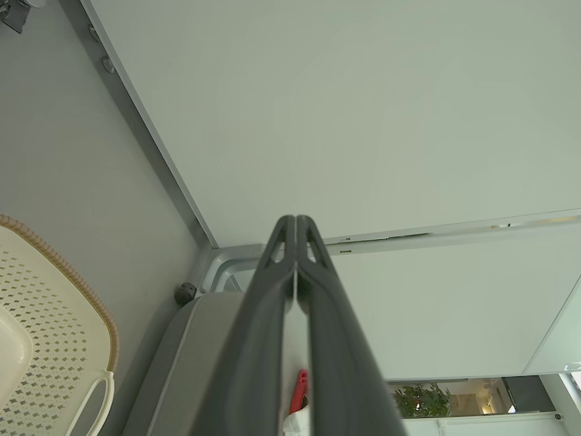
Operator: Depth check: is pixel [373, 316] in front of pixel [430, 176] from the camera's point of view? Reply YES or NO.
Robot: NO
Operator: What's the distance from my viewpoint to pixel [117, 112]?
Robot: About 68.8 centimeters from the camera.
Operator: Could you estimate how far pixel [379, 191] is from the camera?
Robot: I'd say 77.9 centimeters.
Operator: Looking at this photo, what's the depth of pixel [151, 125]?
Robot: Approximately 69.5 centimeters.
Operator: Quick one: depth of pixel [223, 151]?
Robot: 73.0 centimeters from the camera.
